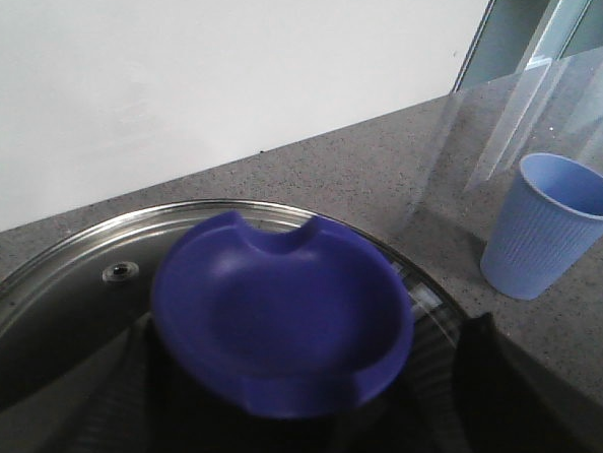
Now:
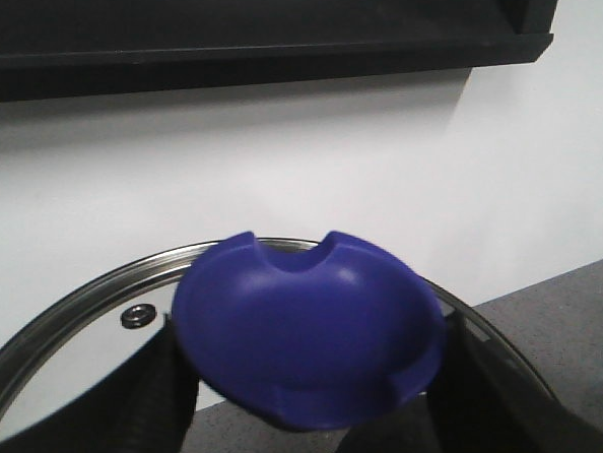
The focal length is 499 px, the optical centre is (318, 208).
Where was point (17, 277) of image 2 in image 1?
out of view
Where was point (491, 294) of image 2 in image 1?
[304, 132]
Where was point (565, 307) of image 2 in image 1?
[378, 148]
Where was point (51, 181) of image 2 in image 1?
out of view
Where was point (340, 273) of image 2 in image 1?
moved
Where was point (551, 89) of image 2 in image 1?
out of view
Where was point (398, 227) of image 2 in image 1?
[184, 25]
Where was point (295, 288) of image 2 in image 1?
moved
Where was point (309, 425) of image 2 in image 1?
on the gripper
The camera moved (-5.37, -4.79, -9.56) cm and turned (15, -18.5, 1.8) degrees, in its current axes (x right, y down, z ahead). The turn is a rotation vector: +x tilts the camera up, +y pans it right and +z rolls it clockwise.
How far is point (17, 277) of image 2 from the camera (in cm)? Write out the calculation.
Same point in image 1: out of view, so can't triangulate
Depth by eye ≈ 33.0 cm
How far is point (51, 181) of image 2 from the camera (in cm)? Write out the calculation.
Same point in image 1: out of view, so can't triangulate
Depth by eye ≈ 32.3 cm
